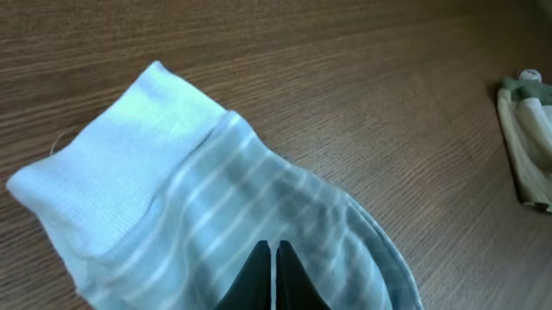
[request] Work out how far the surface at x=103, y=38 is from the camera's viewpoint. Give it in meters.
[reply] Somewhere near 0.134 meters.
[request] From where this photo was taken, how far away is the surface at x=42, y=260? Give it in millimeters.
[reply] I'd estimate 97 millimeters.
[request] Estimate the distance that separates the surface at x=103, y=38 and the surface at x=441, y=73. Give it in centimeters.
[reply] Just about 27.2 centimeters.
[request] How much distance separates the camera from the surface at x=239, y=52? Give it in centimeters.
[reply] Its depth is about 16.6 centimeters.
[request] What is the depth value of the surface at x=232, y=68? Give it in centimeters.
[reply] Close to 16.0 centimeters.
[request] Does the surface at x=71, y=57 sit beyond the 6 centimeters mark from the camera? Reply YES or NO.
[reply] YES
